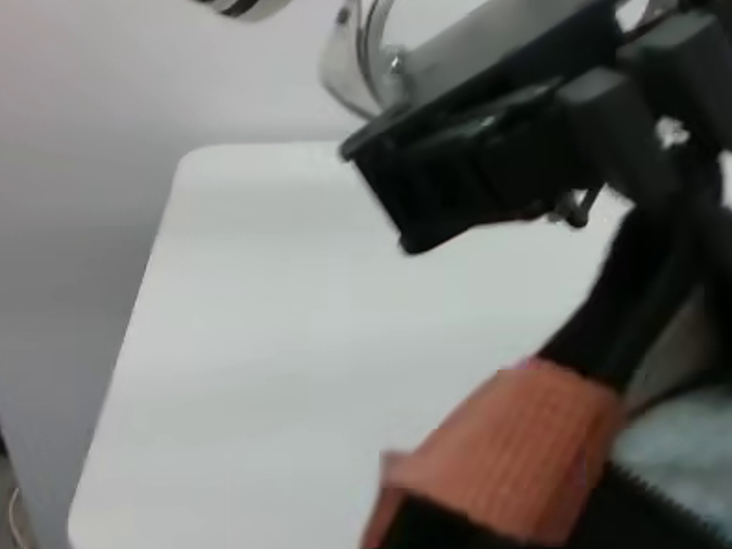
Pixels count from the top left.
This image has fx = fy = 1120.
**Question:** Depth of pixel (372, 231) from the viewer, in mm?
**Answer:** 731 mm

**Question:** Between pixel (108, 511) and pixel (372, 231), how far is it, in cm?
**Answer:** 27.6 cm

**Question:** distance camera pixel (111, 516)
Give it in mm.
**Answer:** 526 mm

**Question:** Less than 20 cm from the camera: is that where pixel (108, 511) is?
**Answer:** No

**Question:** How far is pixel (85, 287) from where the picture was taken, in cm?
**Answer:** 92.8 cm

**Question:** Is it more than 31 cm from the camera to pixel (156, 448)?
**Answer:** Yes

